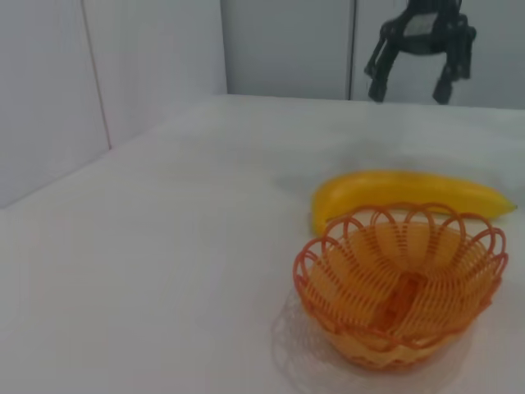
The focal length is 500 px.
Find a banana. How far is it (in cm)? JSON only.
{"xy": [406, 193], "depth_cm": 48.6}
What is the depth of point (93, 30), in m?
0.62
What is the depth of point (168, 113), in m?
0.80
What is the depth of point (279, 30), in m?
0.90
